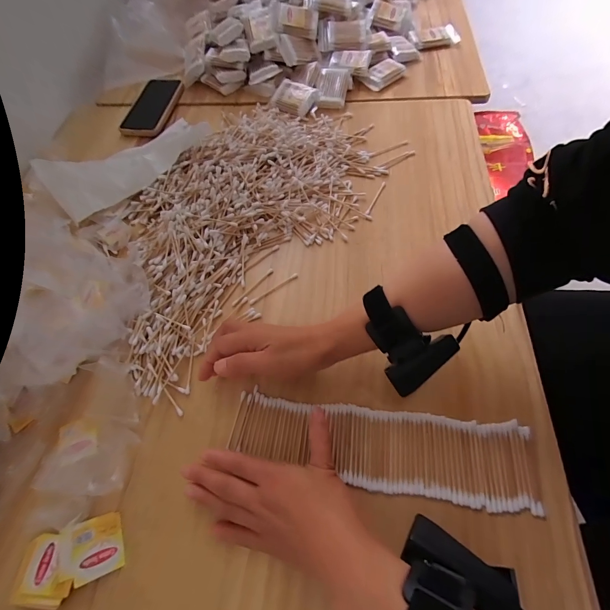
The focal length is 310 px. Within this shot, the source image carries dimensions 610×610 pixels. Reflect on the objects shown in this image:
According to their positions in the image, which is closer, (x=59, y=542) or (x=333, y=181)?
(x=59, y=542)

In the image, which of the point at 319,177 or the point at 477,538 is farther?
the point at 319,177

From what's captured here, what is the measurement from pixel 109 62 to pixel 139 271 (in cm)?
61.2

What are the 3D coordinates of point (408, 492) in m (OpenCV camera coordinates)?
(0.094, 0.169, 0.279)

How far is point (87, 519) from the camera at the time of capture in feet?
0.944

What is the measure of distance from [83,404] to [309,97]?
0.596m

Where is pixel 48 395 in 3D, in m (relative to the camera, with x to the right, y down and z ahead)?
(-0.291, 0.103, 0.351)

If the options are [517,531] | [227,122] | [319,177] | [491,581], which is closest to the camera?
[491,581]

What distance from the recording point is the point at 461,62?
0.621 m

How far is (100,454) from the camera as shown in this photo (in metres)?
0.314

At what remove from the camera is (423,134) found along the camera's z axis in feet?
1.748

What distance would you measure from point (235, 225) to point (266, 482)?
311mm

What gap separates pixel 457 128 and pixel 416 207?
219 mm

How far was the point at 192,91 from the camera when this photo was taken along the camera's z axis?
64.2cm

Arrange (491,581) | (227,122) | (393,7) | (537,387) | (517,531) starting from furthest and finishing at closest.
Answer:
(393,7) > (227,122) > (537,387) > (517,531) > (491,581)

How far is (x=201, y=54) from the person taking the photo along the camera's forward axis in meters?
0.621

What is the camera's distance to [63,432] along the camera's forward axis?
33.1cm

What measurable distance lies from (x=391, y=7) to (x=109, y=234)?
2.482 feet

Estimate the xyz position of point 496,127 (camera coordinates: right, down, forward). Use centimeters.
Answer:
(82.6, -76.7, 133.4)

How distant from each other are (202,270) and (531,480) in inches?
16.13

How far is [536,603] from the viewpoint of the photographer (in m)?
0.235

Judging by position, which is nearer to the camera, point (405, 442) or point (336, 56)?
point (405, 442)

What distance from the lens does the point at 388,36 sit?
25.42 inches
